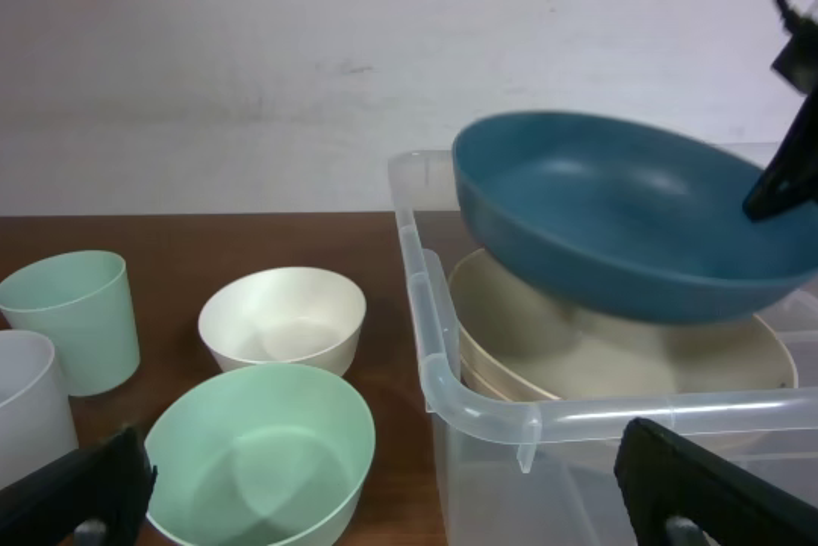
how much left or right till im lined up with the bowl at [285, 316]
I need it in m. Roughly is fine. Use signs: + is right.
=> -0.09
How far must I translate sideways so my jaws align with the pale green cup at [73, 317], in m? Roughly is fine. Positive means right.
=> -0.20
How much further along its pointing direction must the tool tip go to reach the level of the pale green cup at [73, 317], in m? Roughly is fine.
=> 0.19
In the direction the gripper is pointing, how far off is the bowl at [285, 316], in m? Roughly is fine.
=> 0.28
